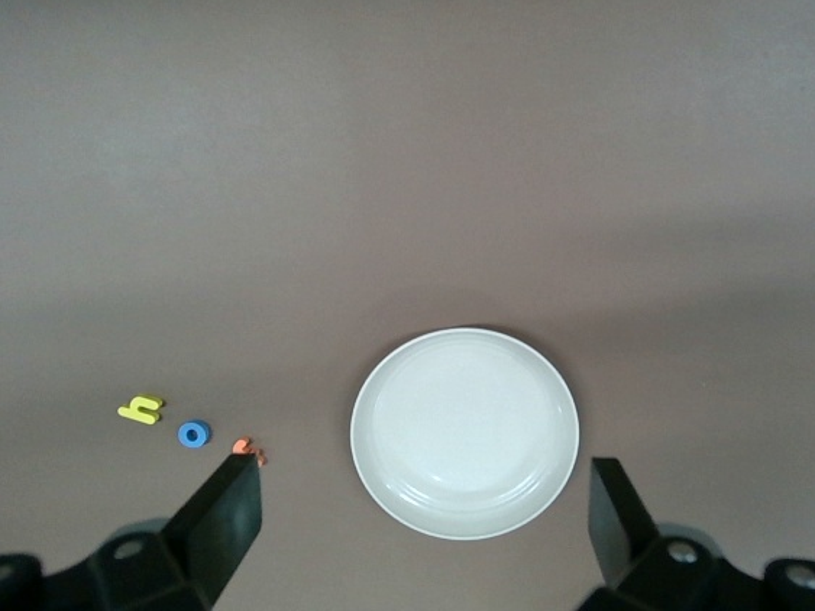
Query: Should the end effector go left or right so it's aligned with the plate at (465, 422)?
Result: right
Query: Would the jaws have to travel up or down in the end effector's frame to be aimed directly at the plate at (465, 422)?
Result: down
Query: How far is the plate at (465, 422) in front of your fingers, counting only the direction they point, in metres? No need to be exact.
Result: ~0.33 metres
